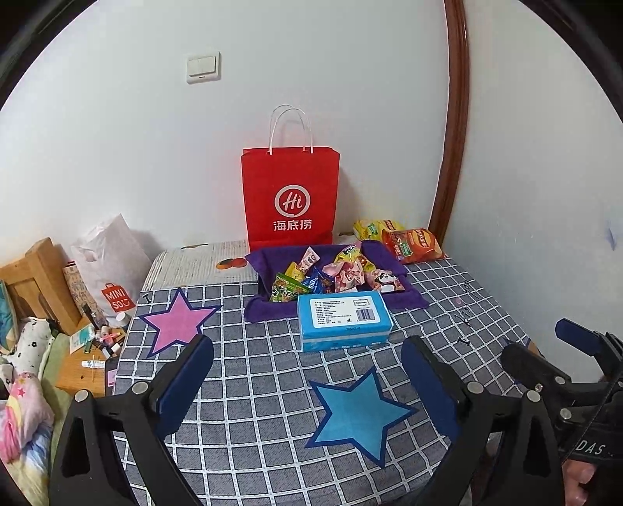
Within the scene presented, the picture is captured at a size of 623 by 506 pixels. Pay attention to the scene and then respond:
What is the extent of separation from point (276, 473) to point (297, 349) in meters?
0.217

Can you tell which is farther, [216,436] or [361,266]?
[361,266]

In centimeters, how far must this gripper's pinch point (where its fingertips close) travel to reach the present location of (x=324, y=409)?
24.5

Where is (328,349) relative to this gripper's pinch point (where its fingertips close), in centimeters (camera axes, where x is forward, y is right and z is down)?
(26.6, 3.7, 10.1)

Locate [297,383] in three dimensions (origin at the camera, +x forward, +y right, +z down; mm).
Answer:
(343, -15, 176)

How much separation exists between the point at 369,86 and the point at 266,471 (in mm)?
868

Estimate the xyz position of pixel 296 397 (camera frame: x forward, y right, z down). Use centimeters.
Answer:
(32.1, -1.6, 19.0)

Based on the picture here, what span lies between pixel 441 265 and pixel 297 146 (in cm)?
53.6

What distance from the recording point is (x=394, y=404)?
30.8cm

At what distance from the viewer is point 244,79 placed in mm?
444

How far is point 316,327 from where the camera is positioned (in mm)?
372

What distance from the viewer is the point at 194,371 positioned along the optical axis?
8.8 cm

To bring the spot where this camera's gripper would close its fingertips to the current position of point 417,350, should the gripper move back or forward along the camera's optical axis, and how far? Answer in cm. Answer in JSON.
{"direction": "back", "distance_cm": 3.6}

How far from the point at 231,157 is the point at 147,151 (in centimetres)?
24.3

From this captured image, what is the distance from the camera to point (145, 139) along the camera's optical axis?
456 millimetres

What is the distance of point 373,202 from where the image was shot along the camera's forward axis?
2.458ft

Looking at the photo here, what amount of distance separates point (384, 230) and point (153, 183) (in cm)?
67.7

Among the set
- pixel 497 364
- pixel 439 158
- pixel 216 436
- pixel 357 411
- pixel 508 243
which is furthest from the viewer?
pixel 439 158

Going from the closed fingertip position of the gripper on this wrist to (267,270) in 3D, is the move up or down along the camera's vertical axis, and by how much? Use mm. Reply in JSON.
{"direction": "up", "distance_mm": 35}

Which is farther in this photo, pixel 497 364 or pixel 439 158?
pixel 439 158

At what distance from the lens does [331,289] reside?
0.509m

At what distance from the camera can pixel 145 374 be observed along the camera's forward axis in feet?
1.030

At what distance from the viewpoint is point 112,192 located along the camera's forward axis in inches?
19.69

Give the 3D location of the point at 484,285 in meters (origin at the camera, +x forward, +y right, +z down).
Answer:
(0.657, 0.608, 0.052)

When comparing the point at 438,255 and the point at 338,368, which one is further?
the point at 438,255

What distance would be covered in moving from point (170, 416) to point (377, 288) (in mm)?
460

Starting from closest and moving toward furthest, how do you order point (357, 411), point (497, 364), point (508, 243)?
point (357, 411) → point (497, 364) → point (508, 243)
